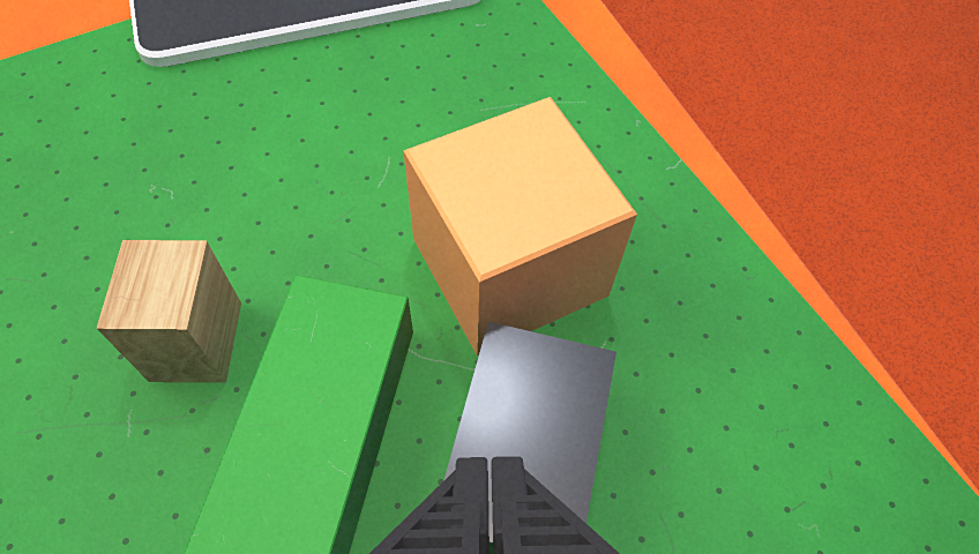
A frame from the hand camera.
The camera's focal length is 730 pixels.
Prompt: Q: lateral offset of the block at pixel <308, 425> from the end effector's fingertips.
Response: Left: 5.0 cm.

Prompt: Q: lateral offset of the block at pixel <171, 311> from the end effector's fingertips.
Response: Left: 8.9 cm.

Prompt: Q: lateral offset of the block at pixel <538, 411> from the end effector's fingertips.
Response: Right: 1.4 cm.

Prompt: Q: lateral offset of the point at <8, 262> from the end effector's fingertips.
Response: Left: 16.8 cm.

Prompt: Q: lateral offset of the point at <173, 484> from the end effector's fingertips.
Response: Left: 9.4 cm.

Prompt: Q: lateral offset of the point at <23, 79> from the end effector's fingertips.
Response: Left: 19.0 cm.

